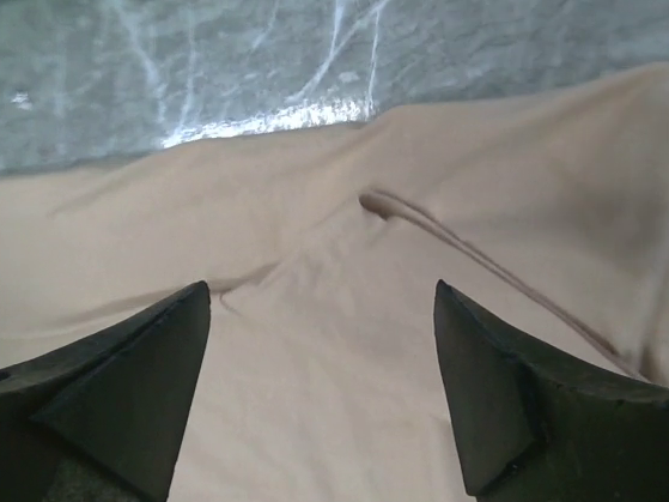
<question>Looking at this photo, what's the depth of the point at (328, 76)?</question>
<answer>The point at (328, 76) sits about 22.6 cm away.</answer>
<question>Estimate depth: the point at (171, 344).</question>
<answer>I'd say 11.6 cm.</answer>
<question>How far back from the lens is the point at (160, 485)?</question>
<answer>Its depth is about 11.1 cm.</answer>
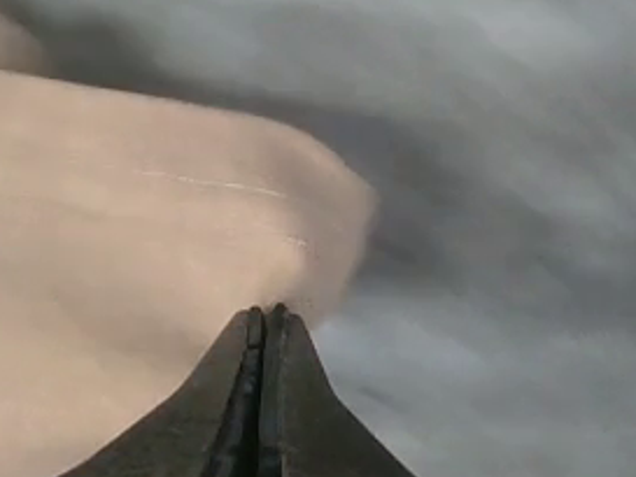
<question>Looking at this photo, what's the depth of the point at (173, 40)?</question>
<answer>The point at (173, 40) sits about 20.1 cm away.</answer>
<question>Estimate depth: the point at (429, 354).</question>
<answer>I'd say 21.0 cm.</answer>
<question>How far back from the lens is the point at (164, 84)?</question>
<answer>Its depth is about 20.4 cm.</answer>
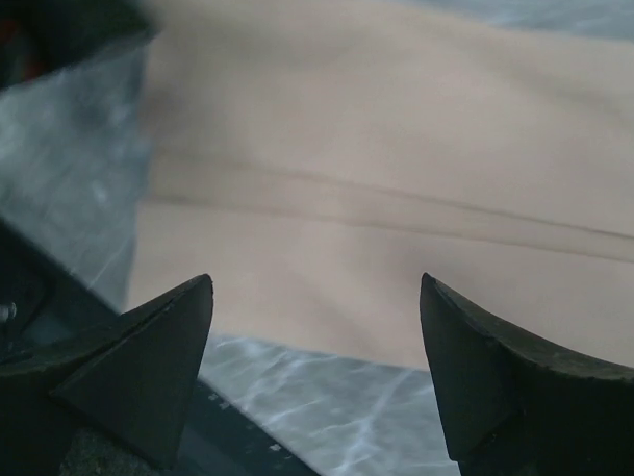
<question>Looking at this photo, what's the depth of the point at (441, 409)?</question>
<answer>The point at (441, 409) sits about 11.6 cm away.</answer>
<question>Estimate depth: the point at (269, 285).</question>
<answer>I'd say 29.9 cm.</answer>
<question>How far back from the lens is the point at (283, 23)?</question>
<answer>Its depth is about 26.2 cm.</answer>
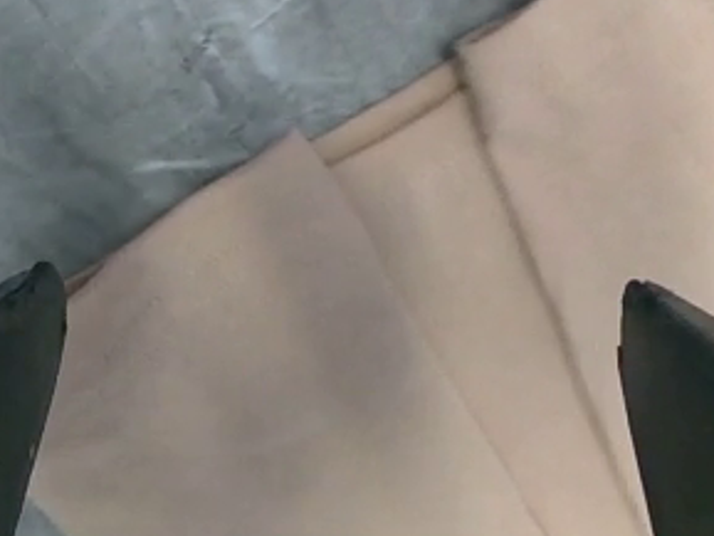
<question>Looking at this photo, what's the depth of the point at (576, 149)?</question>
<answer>The point at (576, 149) sits about 24.2 cm away.</answer>
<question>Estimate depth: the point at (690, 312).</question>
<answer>I'd say 12.8 cm.</answer>
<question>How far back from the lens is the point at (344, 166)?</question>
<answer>Its depth is about 22.4 cm.</answer>
